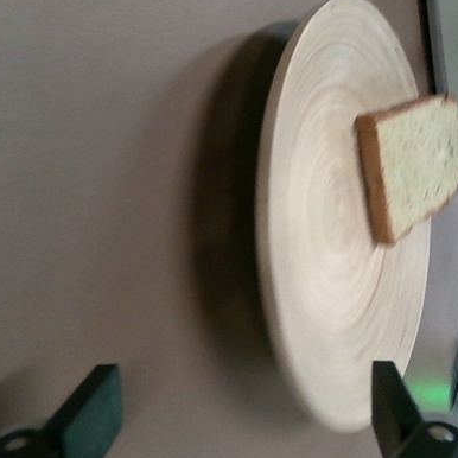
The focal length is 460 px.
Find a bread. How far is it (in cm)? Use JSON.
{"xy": [411, 141], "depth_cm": 39.2}
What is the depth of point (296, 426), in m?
0.32
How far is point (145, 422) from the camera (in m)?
0.21
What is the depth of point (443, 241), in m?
0.70
